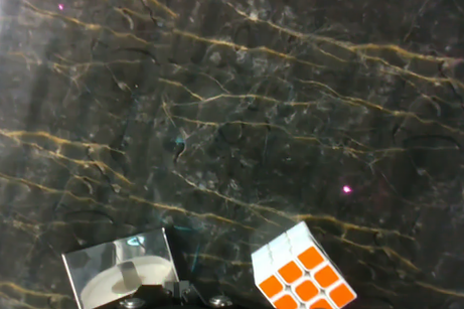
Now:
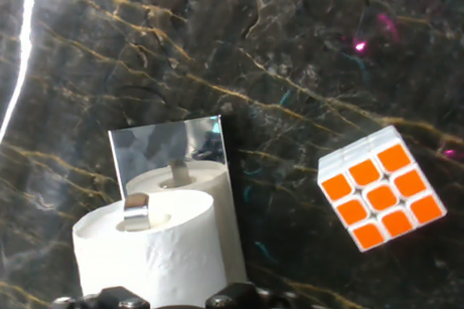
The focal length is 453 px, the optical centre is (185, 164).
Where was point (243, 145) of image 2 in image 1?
[186, 250]
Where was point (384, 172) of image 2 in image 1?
[305, 270]
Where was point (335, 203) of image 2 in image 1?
[271, 299]
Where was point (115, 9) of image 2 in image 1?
[57, 148]
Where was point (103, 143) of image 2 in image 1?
[57, 265]
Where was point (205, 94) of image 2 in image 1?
[148, 211]
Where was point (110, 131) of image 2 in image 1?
[63, 254]
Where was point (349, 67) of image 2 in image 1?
[263, 179]
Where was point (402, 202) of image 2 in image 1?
[322, 292]
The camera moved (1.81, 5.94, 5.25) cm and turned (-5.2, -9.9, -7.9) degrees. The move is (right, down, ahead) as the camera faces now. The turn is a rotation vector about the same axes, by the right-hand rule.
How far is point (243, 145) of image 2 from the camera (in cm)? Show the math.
In image 1: (186, 250)
Lens distortion: small
Corrected for the turn = (186, 250) rotated by (5.2, 9.9, 7.9) degrees = (255, 214)
Parallax in y = 214 - 145 = 69 px
Pixels from centre = 214 - 164 = 50 px
Depth = (focal length * move down - pixels from centre * move ahead) / parallax = (453 * 5.94 - 50 * 5.25) / 69 = (2690.82 - 262.5) / 69 = 2428.32 / 69 = 35.2 cm
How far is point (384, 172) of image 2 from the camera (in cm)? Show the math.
In image 1: (305, 270)
Lens distortion: small
Corrected for the turn = (305, 270) rotated by (5.2, 9.9, 7.9) degrees = (376, 254)
Parallax in y = 254 - 172 = 82 px
Pixels from centre = 254 - 164 = 90 px
Depth = (focal length * move down - pixels from centre * move ahead) / parallax = (453 * 5.94 - 90 * 5.25) / 82 = (2690.82 - 472.5) / 82 = 2218.32 / 82 = 27.1 cm
